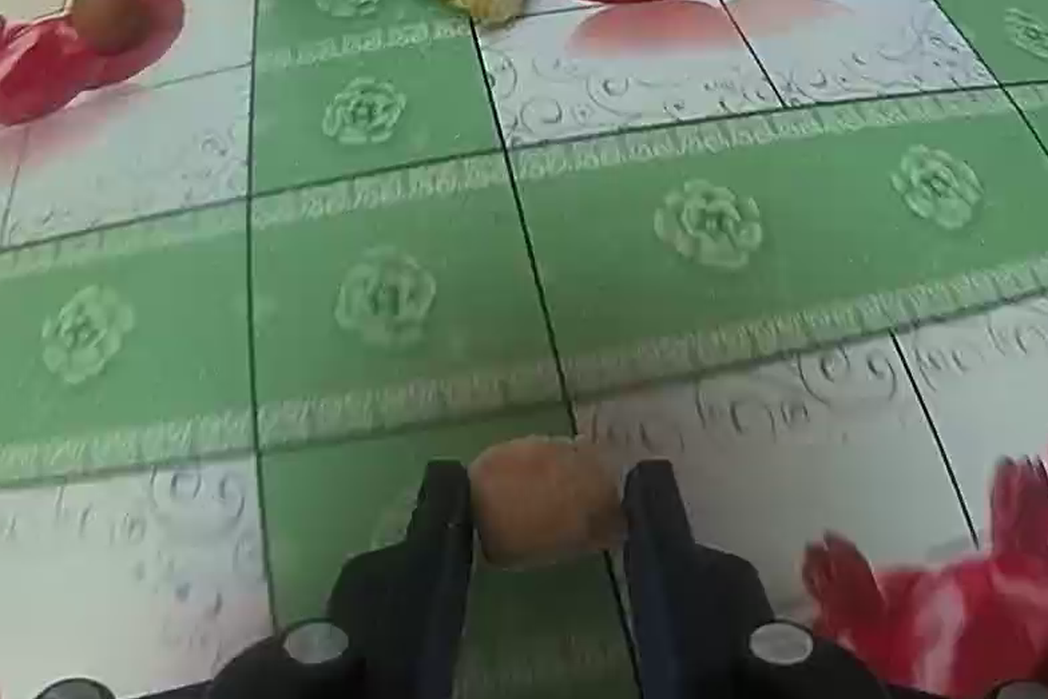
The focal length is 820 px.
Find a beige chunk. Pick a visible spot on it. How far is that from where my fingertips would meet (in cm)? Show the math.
Where the fingertips would meet: at (541, 488), depth ≈ 13.1 cm
Beige chunk: at (544, 496), depth ≈ 11.8 cm
Ahead = object depth − fingertip depth = 11.8 − 13.1 = -1.3 cm
Right of the fingertips ≈ 0.0 cm
Down from the fingertips ≈ -0.2 cm
Total distance = √(ahead² + right² + down²) = √((-1.3)² + 0.0² + (-0.2)²) = 1.3 cm
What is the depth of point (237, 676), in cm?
7.2
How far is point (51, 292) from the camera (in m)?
0.163
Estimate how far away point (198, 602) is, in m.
0.128
